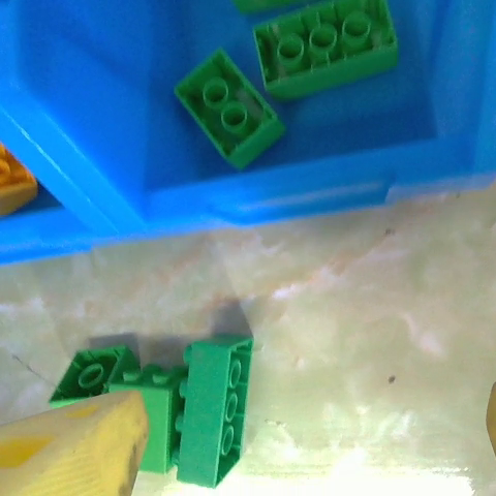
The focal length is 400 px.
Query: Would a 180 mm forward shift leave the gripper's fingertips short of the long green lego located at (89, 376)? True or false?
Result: false
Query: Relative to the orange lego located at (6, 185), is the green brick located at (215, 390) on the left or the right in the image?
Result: right
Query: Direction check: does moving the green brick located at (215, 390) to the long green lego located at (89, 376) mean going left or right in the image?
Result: left
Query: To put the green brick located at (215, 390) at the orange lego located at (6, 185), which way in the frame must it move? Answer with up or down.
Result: up
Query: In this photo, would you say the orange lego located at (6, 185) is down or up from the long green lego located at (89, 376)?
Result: up
